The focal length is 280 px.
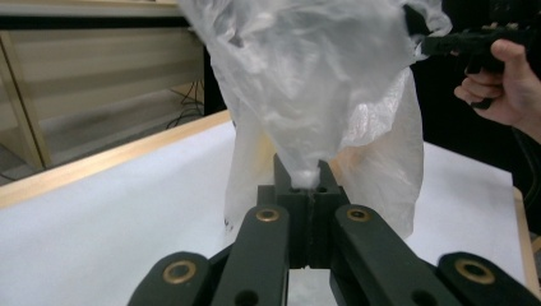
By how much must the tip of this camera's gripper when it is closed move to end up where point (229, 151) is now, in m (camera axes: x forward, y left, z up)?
(0.358, 0.080, 0.011)

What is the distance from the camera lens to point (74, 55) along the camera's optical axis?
1257 mm

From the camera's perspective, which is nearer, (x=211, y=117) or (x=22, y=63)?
(x=211, y=117)

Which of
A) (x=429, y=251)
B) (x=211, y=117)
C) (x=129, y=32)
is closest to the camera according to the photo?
(x=429, y=251)

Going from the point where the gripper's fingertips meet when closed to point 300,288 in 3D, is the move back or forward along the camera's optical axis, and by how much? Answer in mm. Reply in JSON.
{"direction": "forward", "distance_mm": 166}

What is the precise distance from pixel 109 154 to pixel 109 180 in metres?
0.094

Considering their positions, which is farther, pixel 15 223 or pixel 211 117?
pixel 211 117

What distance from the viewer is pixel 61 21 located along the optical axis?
32.21 inches

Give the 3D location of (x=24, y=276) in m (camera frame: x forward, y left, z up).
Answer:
(0.243, 0.217, -0.108)

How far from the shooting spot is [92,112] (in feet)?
5.945

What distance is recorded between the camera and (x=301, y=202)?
83 mm

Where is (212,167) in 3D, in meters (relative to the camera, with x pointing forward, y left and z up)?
(0.425, 0.089, -0.022)

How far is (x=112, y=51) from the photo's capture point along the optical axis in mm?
1407

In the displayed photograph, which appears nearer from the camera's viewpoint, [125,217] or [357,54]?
[357,54]

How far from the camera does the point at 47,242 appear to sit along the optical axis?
10.74 inches

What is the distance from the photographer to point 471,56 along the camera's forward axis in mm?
364

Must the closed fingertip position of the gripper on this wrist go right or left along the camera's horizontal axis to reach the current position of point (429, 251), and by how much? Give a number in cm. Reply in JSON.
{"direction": "right", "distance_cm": 19.1}

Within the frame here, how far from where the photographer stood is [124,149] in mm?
450

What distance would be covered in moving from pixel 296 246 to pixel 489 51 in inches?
16.04

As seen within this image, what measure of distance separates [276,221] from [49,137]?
6.201ft

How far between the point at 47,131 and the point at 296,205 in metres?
1.939

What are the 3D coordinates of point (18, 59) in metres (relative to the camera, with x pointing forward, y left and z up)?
(1.091, 1.000, 0.373)

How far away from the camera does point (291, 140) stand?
107mm

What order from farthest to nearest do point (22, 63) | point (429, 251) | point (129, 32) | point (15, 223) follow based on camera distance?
point (129, 32)
point (22, 63)
point (429, 251)
point (15, 223)

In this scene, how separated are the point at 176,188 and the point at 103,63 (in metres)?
1.335

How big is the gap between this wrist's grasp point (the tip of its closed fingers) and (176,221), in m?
0.252

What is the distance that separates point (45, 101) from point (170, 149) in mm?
1165
